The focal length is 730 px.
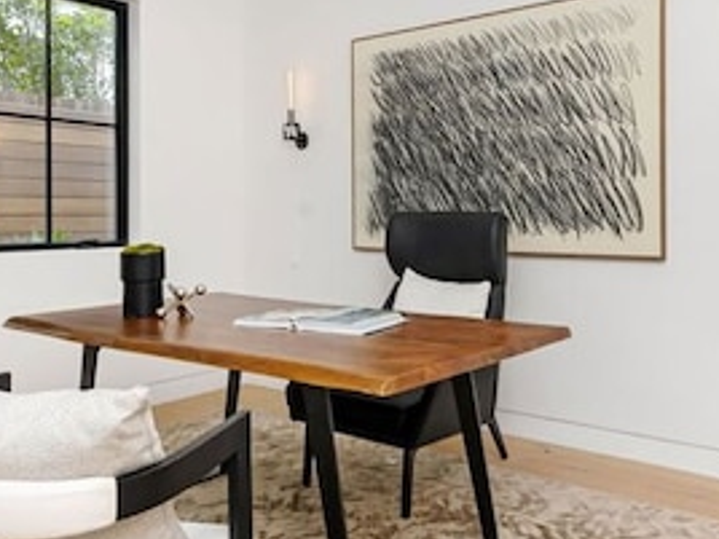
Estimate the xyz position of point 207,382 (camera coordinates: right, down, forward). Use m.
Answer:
(-0.87, 0.66, 4.56)

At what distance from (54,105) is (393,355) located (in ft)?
9.60

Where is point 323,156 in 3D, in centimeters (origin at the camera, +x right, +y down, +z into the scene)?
(-18, -65, 415)

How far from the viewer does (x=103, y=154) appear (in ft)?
13.8

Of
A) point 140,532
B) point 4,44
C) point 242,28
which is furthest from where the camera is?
point 242,28

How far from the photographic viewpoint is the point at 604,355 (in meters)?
3.11

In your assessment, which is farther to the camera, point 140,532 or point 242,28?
point 242,28

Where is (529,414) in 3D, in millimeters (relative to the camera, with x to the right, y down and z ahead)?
(806, 664, 3382)

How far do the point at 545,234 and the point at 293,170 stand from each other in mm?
1690

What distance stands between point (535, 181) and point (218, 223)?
6.85 feet

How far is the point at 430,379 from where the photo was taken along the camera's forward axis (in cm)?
163

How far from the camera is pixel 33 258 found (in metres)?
3.80

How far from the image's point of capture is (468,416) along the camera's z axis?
216 cm

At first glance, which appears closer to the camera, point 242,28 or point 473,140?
point 473,140

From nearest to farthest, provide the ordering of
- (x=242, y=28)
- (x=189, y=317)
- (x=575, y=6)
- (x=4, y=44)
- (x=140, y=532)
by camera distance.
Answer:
(x=140, y=532) < (x=189, y=317) < (x=575, y=6) < (x=4, y=44) < (x=242, y=28)

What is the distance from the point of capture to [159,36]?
4204mm

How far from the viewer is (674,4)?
2781 millimetres

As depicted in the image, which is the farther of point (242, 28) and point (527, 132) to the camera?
point (242, 28)

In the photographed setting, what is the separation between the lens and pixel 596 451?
3.14 metres

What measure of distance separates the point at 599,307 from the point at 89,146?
9.26 feet

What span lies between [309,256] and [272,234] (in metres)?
0.36

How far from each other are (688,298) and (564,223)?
0.61 m

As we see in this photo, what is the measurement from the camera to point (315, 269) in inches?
167
